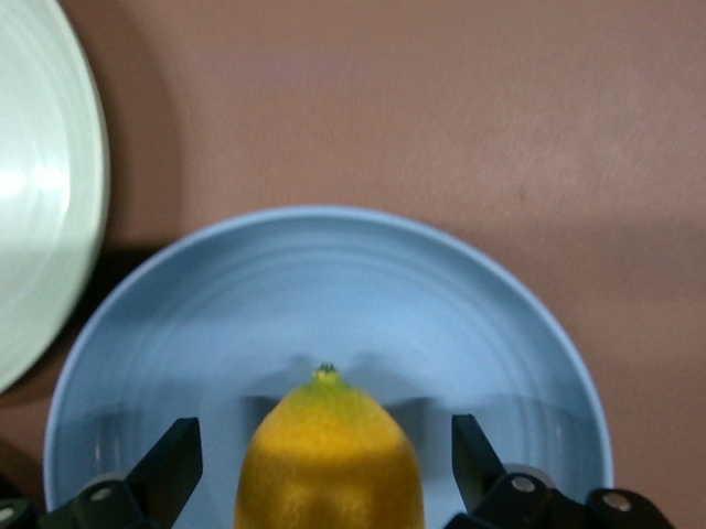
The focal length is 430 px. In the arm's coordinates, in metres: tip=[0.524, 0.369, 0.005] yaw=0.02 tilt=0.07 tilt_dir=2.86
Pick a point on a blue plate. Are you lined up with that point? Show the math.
Blue plate: at (331, 285)
Spot straight below the gripper: (327, 421)
Offset right in the picture: about 0.003 m
Offset up in the picture: about 0.053 m
Picture right, in the arm's axes = (cos(yaw), sin(yaw)) = (cos(0.02), sin(0.02)) = (1.000, 0.020)
Picture up, in the arm's axes = (-sin(yaw), cos(yaw)) = (-0.020, 1.000)
Move = offset right * picture right + offset up * picture up = 0.003 * (1.000, 0.020) + 0.053 * (-0.020, 1.000) = (0.002, 0.053) m
Target = tip + move = (0.524, 0.369) + (0.002, 0.053) = (0.526, 0.422) m
Length of the move = sqrt(0.002^2 + 0.053^2) = 0.053 m
Lined up (within 0.02 m)? 0.053 >= 0.02, so no
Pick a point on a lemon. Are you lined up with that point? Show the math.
Lemon: at (329, 452)
Spot straight below the gripper: (327, 421)
Offset right in the picture: about 0.006 m
Offset up in the picture: about 0.011 m, after correcting for the viewing angle (in raw pixels, the point is below the landing spot)
Picture right, in the arm's axes = (cos(yaw), sin(yaw)) = (cos(0.02), sin(0.02)) = (1.000, 0.020)
Picture up, in the arm's axes = (-sin(yaw), cos(yaw)) = (-0.020, 1.000)
Move = offset right * picture right + offset up * picture up = 0.006 * (1.000, 0.020) + 0.011 * (-0.020, 1.000) = (0.006, 0.011) m
Target = tip + move = (0.524, 0.369) + (0.006, 0.011) = (0.530, 0.380) m
Length of the move = sqrt(0.006^2 + 0.011^2) = 0.013 m
Lined up (within 0.02 m)? 0.013 < 0.02, so yes
